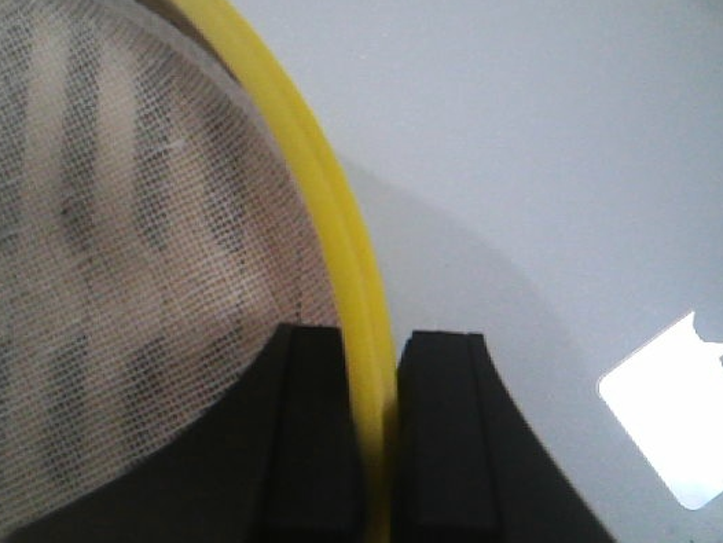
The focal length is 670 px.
**How far are point (178,459) and point (94,393) from each other? I need it in mm. Don't use digits.**
seventy-five millimetres

**What's the distance to point (178,459) from the camera position? I need it in mm. Don't use digits.**
seventy-eight millimetres

**Find the distance between point (94,393) and the camera. I need it in mm. Don't use digits.**
one hundred forty-five millimetres

**Tell me the distance from the camera to point (441,81). I need it in mm. Don't use digits.**
two hundred thirty-two millimetres

**Camera distance of point (703,167)? I need it in mm. Don't use digits.**
two hundred twenty-six millimetres

**What distance is point (84,312) from the camera at? I need it in mm. Don't use digits.**
one hundred forty-six millimetres

**distance from camera to point (102,182)? I need it in mm. Don't use digits.**
one hundred forty-three millimetres

